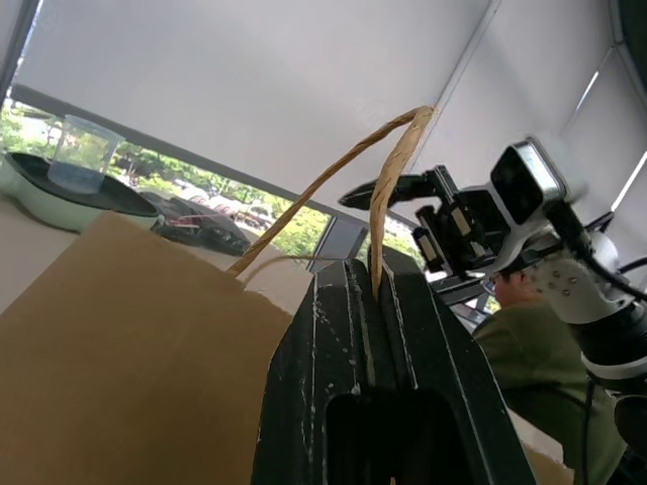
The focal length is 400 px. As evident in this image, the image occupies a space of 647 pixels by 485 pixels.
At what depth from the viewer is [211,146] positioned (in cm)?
88.7

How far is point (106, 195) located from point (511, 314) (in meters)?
0.855

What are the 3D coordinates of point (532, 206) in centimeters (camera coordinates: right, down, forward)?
(12.9, -2.4, 24.5)

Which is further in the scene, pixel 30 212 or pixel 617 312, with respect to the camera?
pixel 30 212

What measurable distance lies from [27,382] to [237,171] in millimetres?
882

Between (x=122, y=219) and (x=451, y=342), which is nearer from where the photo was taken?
(x=451, y=342)

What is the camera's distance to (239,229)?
73.2 cm

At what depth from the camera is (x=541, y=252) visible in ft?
0.974

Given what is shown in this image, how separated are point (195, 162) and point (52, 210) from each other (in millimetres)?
443

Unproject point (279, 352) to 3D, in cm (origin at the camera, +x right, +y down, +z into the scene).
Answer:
(-0.7, 1.8, 6.6)

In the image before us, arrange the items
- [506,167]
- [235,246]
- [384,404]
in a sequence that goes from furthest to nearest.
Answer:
[235,246] → [506,167] → [384,404]

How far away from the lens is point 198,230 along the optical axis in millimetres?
650

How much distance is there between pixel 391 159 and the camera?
8.7 cm

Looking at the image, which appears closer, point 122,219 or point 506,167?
point 122,219

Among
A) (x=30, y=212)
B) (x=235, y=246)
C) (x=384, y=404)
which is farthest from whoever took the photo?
(x=235, y=246)

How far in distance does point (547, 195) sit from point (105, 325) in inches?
9.29

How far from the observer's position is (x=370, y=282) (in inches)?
3.06

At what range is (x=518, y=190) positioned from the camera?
25.2 cm

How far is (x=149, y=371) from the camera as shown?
108 millimetres

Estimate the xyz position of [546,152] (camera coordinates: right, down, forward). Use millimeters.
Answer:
(137, -57, 243)

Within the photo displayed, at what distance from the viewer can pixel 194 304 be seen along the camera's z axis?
0.120 m

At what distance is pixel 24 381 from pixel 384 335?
100mm

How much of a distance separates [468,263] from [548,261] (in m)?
0.068
